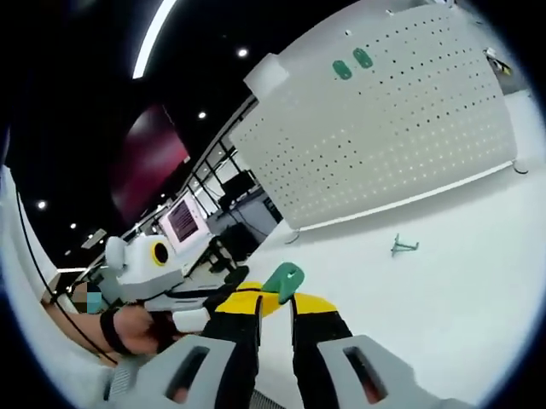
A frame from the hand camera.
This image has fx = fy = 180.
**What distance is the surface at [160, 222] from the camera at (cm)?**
86.0

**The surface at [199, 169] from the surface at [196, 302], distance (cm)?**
603.9

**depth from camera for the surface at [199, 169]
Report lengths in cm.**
546.0

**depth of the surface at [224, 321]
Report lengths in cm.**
6.6

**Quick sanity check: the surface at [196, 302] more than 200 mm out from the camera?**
No

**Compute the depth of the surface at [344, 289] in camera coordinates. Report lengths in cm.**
25.9

